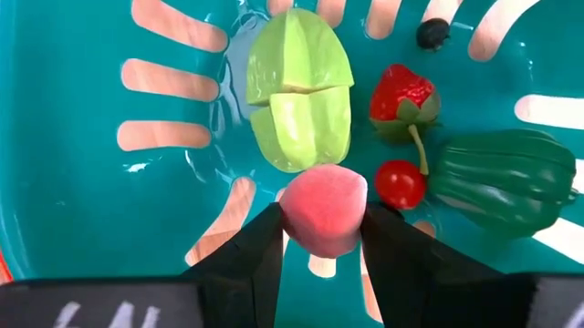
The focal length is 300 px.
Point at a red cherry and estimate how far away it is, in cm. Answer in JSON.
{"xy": [400, 181], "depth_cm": 14.3}
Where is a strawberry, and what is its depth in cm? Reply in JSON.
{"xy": [404, 109], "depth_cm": 12.5}
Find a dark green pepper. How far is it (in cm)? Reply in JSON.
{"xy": [504, 172], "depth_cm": 12.1}
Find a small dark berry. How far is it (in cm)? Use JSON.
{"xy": [432, 32], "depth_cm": 13.9}
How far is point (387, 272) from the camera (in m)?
0.081
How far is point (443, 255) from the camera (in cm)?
6.7
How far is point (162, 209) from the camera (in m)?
0.136
